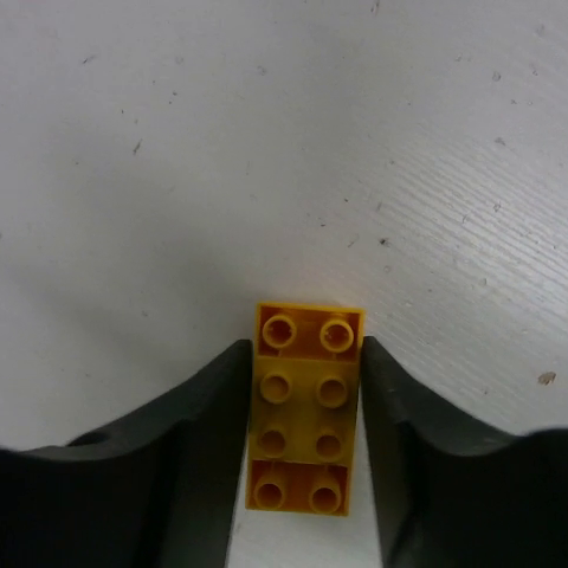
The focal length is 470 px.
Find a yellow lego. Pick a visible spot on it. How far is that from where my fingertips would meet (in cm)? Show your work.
Where the fingertips would meet: pixel (306, 348), depth: about 14.9 cm
Yellow lego: pixel (305, 366), depth: about 13.6 cm
Forward = object depth - fingertip depth = 13.6 - 14.9 = -1.3 cm
Right of the fingertips: about 0.0 cm
Down from the fingertips: about 0.4 cm
Distance = sqrt(forward^2 + right^2 + down^2) = sqrt((-1.3)^2 + 0.0^2 + 0.4^2) = 1.4 cm
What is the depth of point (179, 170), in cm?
15.0
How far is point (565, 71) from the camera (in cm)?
14.5
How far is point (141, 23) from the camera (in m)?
0.146
